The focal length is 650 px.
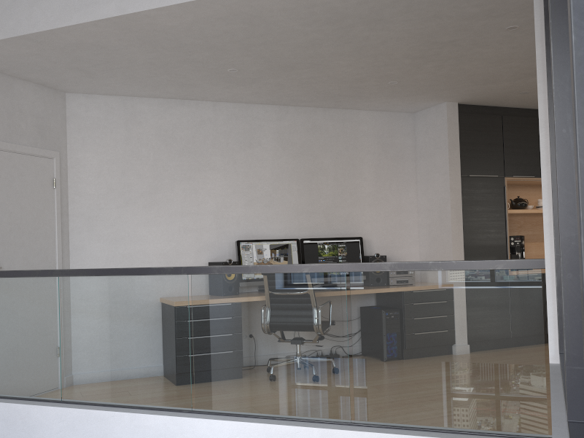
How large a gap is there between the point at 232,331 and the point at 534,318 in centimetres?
169

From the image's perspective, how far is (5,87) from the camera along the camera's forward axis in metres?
5.30

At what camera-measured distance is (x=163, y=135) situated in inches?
249

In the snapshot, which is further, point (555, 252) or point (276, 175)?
point (276, 175)

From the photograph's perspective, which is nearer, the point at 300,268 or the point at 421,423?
the point at 421,423

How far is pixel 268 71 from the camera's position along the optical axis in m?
5.54

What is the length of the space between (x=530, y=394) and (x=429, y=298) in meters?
0.68

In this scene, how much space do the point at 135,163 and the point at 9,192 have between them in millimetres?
1287

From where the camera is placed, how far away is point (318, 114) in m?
7.03

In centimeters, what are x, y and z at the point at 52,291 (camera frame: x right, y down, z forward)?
(-163, 49, 435)

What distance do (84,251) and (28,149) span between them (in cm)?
106

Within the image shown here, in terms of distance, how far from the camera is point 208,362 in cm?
391

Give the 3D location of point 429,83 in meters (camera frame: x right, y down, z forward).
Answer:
(1.30, -1.28, 6.16)

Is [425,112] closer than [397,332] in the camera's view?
No

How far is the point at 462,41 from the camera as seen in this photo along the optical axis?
4902mm

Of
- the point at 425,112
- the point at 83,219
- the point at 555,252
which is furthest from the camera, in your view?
the point at 425,112

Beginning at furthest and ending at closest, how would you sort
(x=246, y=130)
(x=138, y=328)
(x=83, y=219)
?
1. (x=246, y=130)
2. (x=83, y=219)
3. (x=138, y=328)

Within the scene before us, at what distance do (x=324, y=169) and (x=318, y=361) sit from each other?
11.9 feet

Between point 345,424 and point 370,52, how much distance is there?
290 centimetres

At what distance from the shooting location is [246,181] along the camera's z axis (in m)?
6.66

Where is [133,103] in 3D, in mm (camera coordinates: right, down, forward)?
(-1528, -1112, 6228)

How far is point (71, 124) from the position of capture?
598cm

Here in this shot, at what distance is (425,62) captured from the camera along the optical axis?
17.8 feet
